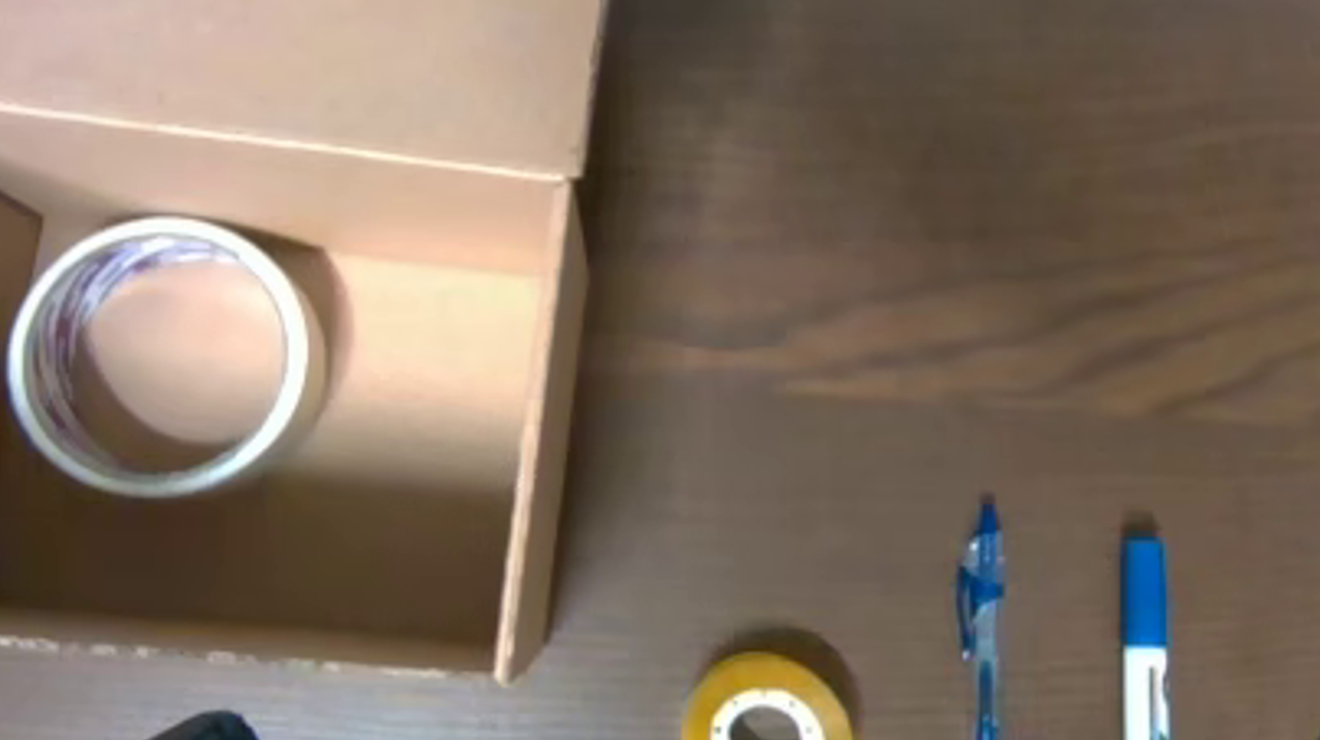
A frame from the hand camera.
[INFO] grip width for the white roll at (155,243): 3.6 inches.
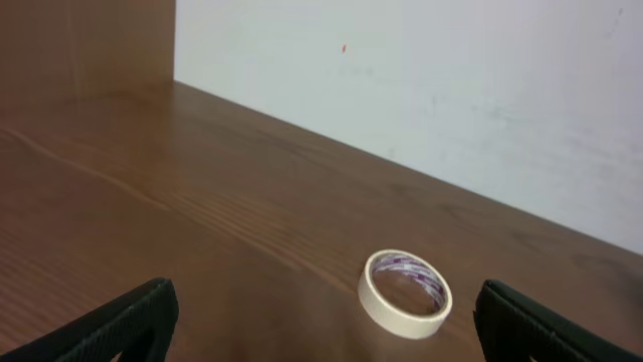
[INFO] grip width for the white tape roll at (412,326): 3.3 inches.
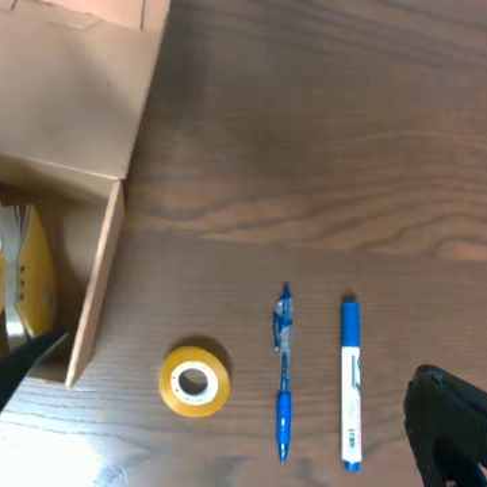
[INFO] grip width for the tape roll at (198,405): 2.2 inches.
